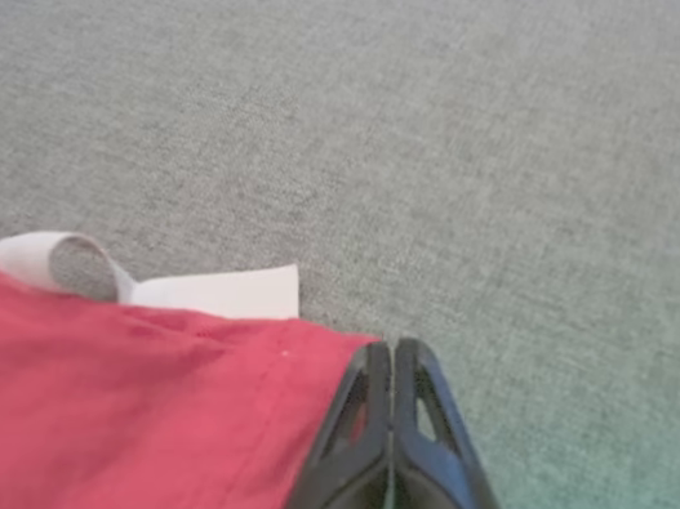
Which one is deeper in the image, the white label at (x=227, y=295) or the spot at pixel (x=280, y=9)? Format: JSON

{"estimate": "spot at pixel (x=280, y=9)"}

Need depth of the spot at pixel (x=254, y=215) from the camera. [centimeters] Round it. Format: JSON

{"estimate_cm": 14}

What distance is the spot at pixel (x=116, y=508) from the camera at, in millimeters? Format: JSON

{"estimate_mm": 102}

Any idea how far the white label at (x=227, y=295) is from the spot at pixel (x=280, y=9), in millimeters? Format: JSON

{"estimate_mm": 109}

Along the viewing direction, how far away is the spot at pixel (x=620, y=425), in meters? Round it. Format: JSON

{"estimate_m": 0.11}

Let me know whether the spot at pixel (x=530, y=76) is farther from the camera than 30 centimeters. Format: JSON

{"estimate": false}

